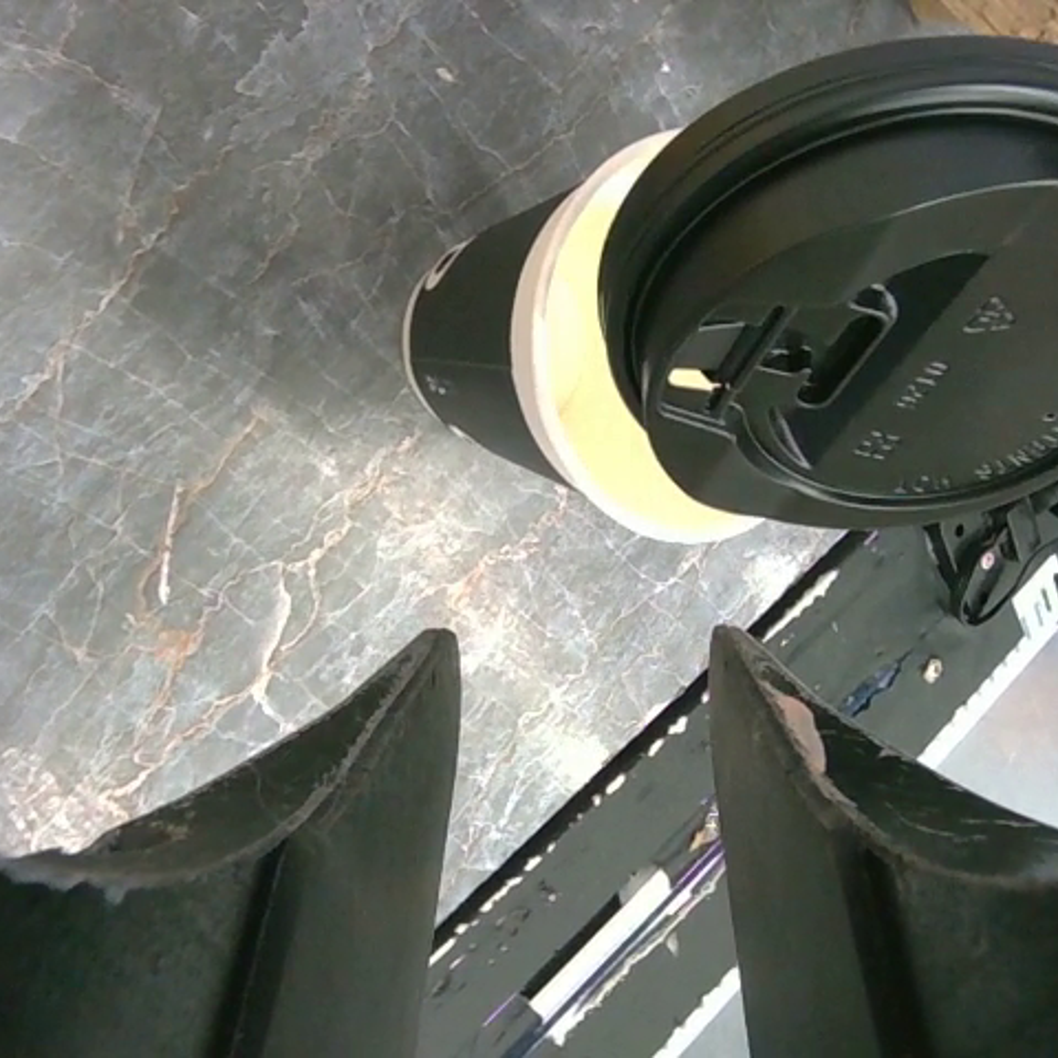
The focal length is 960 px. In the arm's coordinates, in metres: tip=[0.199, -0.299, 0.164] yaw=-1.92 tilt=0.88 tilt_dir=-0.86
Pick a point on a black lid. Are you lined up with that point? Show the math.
Black lid: at (898, 236)
Going straight down, the gripper lands at: (313, 532)
Offset right in the image ≈ 0.022 m
Offset up in the image ≈ 0.058 m
Image right, in the arm's axes = (cos(yaw), sin(yaw)) = (cos(-1.92), sin(-1.92)) = (-0.342, -0.940)
Image up, in the arm's axes = (-sin(yaw), cos(yaw)) = (0.940, -0.342)
Move = offset right × image right + offset up × image up = 0.022 × (-0.342, -0.940) + 0.058 × (0.940, -0.342) = (0.047, -0.041) m
Goal = tip + move = (0.199, -0.299) + (0.047, -0.041) = (0.246, -0.340) m
Distance to move = √(0.047² + (-0.041)²) = 0.062 m
Lined up (within 0.02 m)? 0.062 ≥ 0.02, so no
